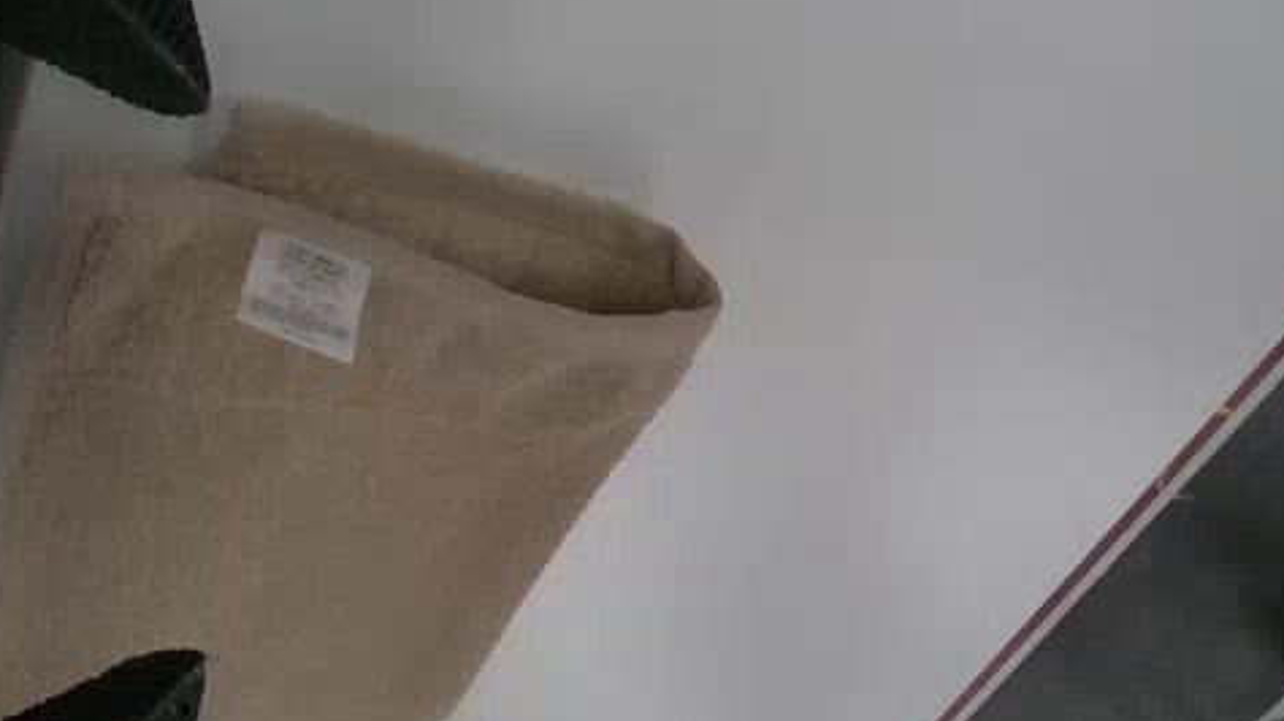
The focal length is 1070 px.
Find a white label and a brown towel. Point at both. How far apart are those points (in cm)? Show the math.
White label: at (302, 294), depth ≈ 26.0 cm
Brown towel: at (302, 513), depth ≈ 30.2 cm
Offset in the image plane ≈ 6.0 cm
Depth offset = 30.2 − 26.0 = 4.2 cm
Total distance = √(offset in the image plane² + depth offset²) = √(6.0² + 4.2²) = 7.3 cm
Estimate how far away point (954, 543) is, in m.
0.551
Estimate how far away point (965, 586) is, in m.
0.592
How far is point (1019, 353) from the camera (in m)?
0.457
